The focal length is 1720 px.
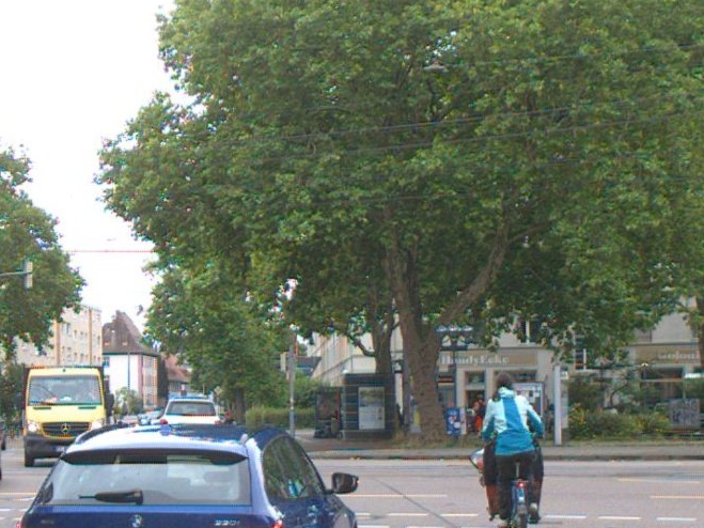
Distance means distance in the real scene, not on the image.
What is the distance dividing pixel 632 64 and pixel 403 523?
34626mm

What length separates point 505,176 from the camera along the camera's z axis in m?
56.2

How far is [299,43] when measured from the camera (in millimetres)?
53122

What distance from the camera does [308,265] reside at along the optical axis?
74856mm

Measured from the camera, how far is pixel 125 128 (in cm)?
5835

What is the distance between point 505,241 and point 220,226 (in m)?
9.92

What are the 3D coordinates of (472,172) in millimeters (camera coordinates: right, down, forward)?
(3697, -2680, 54325)

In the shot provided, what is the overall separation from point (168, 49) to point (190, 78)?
1.16m

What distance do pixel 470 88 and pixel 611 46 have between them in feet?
32.1

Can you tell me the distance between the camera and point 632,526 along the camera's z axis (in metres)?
20.7

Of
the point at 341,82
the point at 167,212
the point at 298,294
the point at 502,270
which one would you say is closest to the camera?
the point at 341,82

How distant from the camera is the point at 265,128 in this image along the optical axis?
57208mm

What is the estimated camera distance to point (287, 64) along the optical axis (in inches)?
2122

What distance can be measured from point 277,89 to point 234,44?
102 inches

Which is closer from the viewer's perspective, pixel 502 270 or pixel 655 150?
pixel 655 150

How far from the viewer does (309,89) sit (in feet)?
179

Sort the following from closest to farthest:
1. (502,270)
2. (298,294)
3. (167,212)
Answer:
(167,212), (502,270), (298,294)

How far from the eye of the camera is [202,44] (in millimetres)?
54245

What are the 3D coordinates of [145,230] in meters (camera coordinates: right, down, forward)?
(-6.87, -1.08, 57.50)

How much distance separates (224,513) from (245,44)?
46108 mm

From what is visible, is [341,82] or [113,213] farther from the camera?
[113,213]

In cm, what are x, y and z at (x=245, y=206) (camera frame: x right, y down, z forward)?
(-333, -169, 5387)
